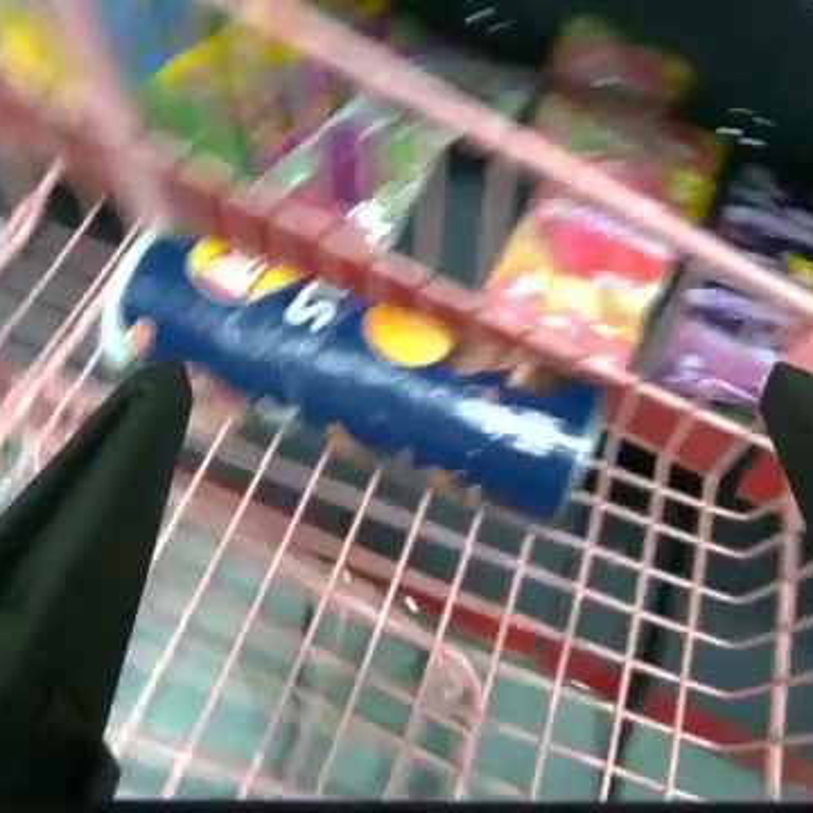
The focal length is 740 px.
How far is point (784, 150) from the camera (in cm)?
62.3
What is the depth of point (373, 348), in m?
0.299
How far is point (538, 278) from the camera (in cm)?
49.7
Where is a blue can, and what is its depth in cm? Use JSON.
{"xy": [344, 360], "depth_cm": 29.8}
